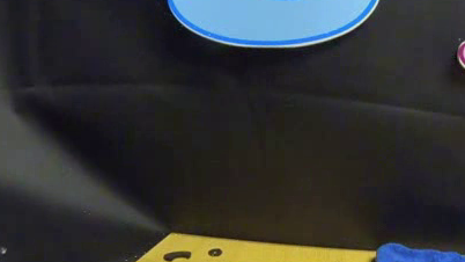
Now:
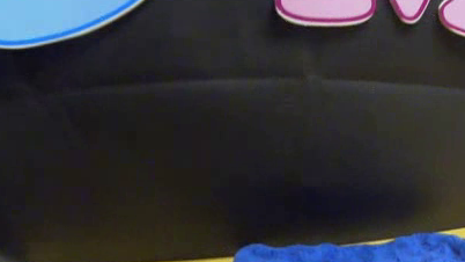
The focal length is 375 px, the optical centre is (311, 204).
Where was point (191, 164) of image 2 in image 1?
[365, 170]
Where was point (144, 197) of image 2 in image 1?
[315, 191]
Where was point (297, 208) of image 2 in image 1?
[439, 219]
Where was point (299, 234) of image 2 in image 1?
[433, 241]
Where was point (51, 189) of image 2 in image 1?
[230, 171]
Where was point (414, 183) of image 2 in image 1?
out of view
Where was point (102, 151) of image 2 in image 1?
[290, 147]
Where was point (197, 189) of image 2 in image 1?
[363, 191]
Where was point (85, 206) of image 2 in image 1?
[258, 190]
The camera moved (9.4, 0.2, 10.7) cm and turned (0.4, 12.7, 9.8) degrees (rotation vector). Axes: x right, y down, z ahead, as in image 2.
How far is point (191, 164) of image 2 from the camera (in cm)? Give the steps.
Same point in image 1: (365, 170)
Lens distortion: too large to triangulate
Depth by eye ≈ 43.8 cm
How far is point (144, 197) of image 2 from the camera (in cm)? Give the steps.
Same point in image 1: (315, 191)
Lens distortion: too large to triangulate
Depth by eye ≈ 45.1 cm
